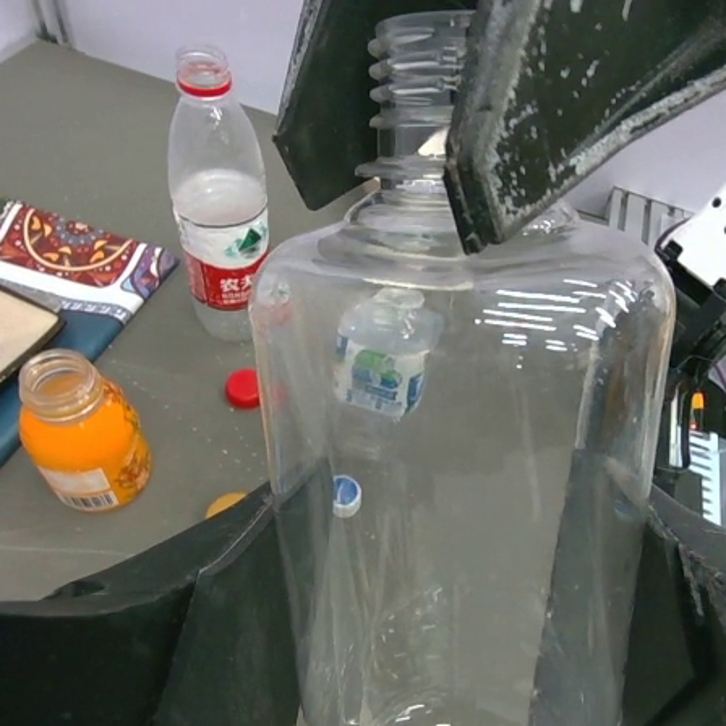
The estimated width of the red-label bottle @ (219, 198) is 6 centimetres.
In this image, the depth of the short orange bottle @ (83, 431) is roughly 36 centimetres.
